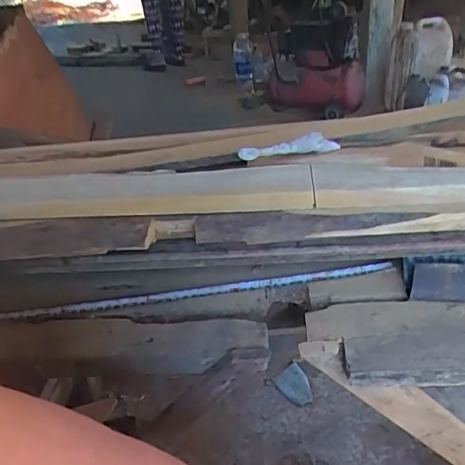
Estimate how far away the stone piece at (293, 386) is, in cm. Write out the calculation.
Opposite edges: (282, 370), (311, 403)
Physical size ≈ 11.1 cm
Size in pixels = sqrt((311 - 282)^2 + (403 - 370)^2) = 44 px
Focal length ≈ 480 px
Distance from the camera = focal length * physical size / size in pixels = 480 * 11.1 / 44 = 121.1 cm
